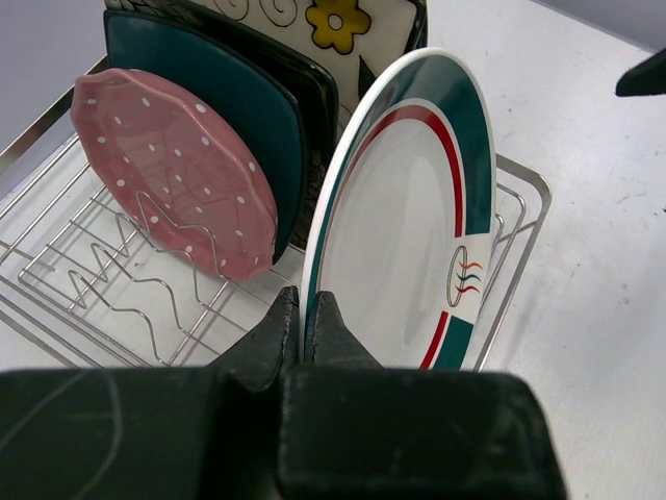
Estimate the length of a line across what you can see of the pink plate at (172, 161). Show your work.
Actual size ~ 18.1 cm
Opposite edges: (77, 79), (272, 252)
Size in pixels = sqrt((272 - 77)**2 + (252 - 79)**2) = 261 px
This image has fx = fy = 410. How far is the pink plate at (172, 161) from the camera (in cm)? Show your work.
Distance = focal length * actual size / size in pixels = 410 * 18.1 / 261 = 28.4 cm
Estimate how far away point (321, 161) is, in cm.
29.6
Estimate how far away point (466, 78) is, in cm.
19.8
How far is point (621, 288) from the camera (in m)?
0.415
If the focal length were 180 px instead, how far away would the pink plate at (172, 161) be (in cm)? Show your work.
Distance = focal length * actual size / size in pixels = 180 * 18.1 / 261 = 12.5 cm
